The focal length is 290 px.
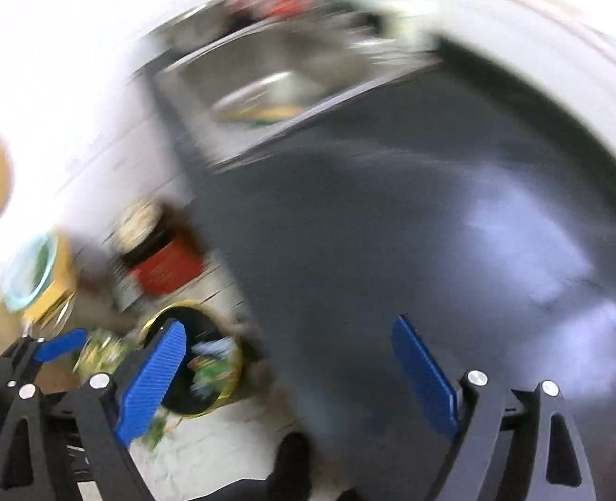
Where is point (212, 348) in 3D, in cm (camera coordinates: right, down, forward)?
(-24.0, 25.1, 67.2)

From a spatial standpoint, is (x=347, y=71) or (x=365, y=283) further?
(x=347, y=71)

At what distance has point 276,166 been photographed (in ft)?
1.06

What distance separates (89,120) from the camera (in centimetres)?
65.7

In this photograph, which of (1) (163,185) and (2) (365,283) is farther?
(1) (163,185)

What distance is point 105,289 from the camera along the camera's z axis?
965 millimetres

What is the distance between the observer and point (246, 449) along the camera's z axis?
81.1 cm

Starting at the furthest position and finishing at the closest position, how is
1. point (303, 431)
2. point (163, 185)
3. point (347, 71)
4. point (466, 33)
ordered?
point (163, 185)
point (303, 431)
point (347, 71)
point (466, 33)

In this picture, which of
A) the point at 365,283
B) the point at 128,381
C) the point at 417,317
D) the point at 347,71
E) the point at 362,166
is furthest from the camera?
the point at 347,71

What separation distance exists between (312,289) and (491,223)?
0.19 metres

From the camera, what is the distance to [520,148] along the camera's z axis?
11.17 inches

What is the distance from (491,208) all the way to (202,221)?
0.32 meters

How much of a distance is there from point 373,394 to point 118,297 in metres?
1.16

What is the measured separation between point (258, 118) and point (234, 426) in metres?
0.98

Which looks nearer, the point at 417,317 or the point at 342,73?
the point at 417,317

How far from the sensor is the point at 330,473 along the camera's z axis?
73.5cm

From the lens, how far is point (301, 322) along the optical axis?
0.24m

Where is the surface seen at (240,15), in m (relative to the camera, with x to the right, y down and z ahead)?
(-0.178, -0.659, 0.588)

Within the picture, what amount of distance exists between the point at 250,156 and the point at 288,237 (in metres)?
0.13

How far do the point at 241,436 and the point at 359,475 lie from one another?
855 millimetres

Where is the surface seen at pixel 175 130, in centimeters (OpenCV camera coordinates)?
(-21.2, -19.5, 40.0)

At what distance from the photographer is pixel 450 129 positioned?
31.2 centimetres

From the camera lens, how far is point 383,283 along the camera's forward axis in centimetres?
24.4
